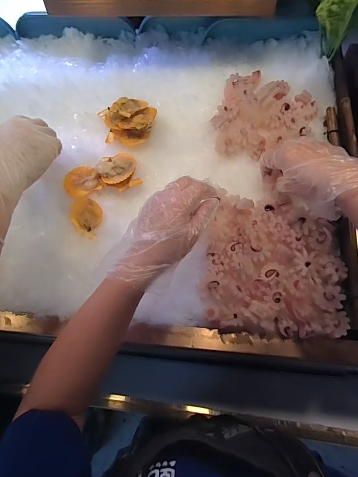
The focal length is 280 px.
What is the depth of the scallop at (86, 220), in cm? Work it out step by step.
Edge pixels: (88, 197), (88, 237)
Physical size: about 6.6 cm
Size in the image = 237 - 197 = 40 px
Distance from the camera = focal length * physical size / size in the image = 280 * 6.6 / 40 = 46.2 cm
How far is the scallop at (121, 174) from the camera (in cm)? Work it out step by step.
Edge pixels: (97, 173), (136, 161)
Physical size: about 6.6 cm
Size in the image = sqrt((136 - 97)^2 + (173 - 161)^2) = 41 px
Distance from the camera = focal length * physical size / size in the image = 280 * 6.6 / 41 = 45.1 cm
